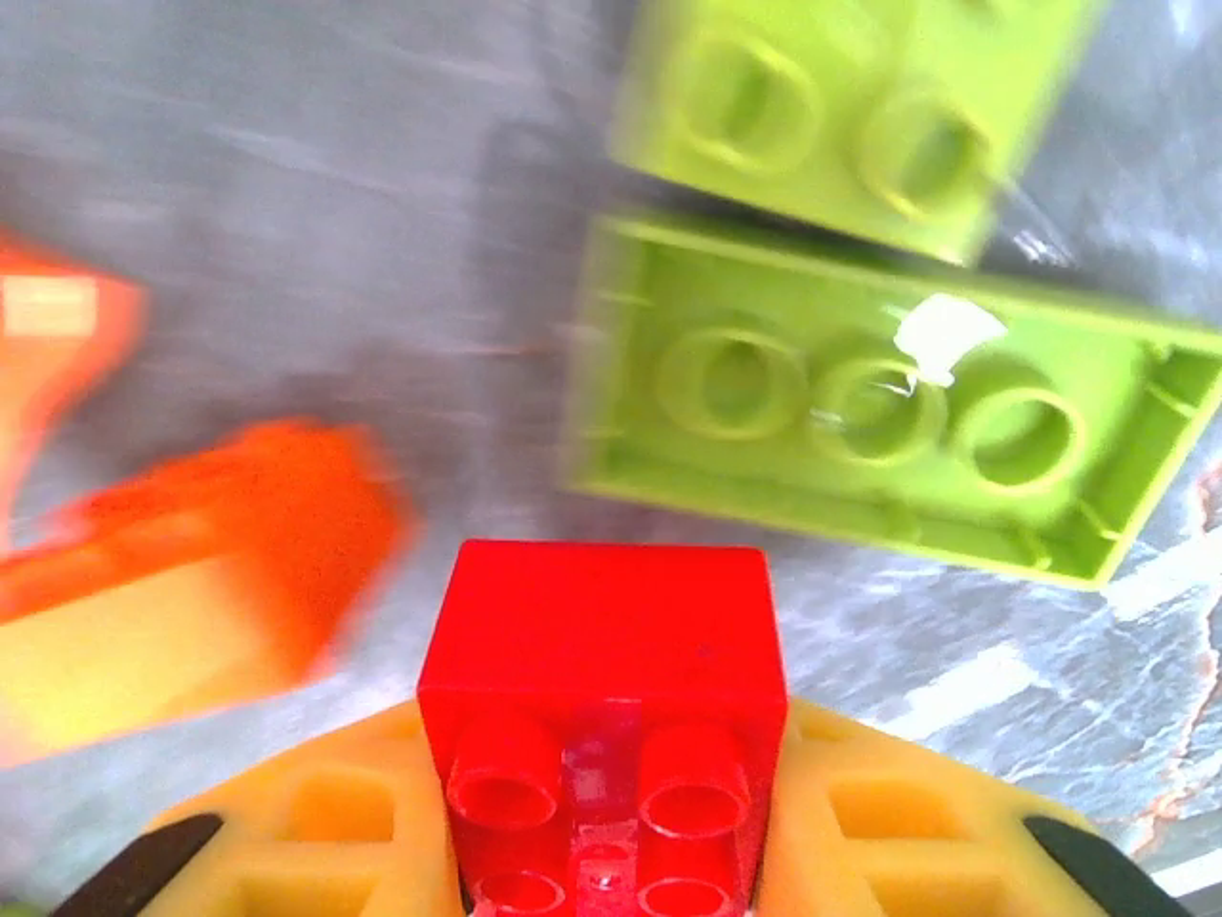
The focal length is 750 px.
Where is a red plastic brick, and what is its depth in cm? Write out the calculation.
Location: (604, 679)
Edge pixels: (425, 726), (780, 734)
Apparent size = √((780 − 425)² + (734 − 726)²) = 355 px
Actual size ≈ 3.0 cm
Depth = focal length × actual size ÷ apparent size = 750 × 3.0 ÷ 355 = 6.3 cm
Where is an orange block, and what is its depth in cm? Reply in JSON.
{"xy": [201, 583], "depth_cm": 7.9}
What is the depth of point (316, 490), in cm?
9.3
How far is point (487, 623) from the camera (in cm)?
6.6
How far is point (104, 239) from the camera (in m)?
0.095
